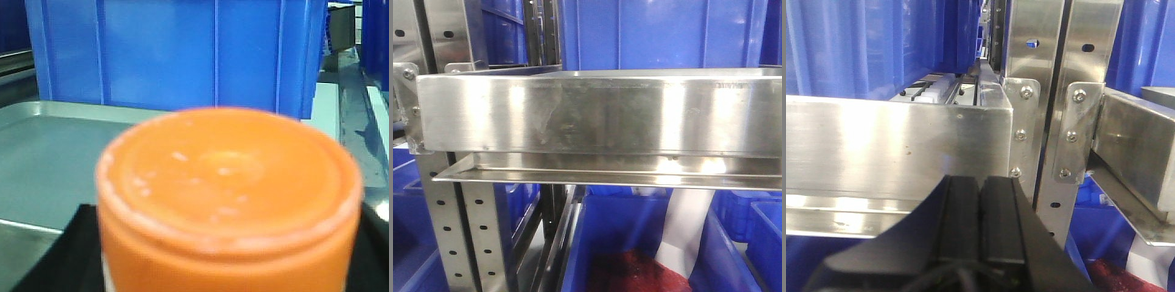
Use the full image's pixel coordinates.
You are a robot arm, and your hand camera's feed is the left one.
The picture puts the shallow silver tray at [16, 153] at a depth of 43.9 cm.
The picture puts the blue bin at [170, 42] at a depth of 48.6 cm.
The picture puts the orange capacitor at [229, 207] at a depth of 7.6 cm.
